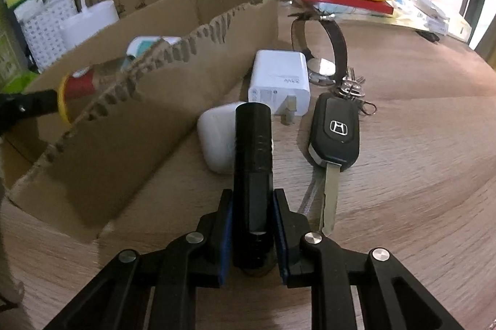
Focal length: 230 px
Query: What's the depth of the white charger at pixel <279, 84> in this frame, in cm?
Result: approx. 16 cm
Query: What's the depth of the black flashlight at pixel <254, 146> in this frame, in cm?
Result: approx. 12 cm
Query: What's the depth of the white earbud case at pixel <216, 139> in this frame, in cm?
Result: approx. 14 cm
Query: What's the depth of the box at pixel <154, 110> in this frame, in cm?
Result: approx. 11 cm
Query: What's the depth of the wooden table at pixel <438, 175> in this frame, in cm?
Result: approx. 13 cm
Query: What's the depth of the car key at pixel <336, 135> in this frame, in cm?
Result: approx. 14 cm
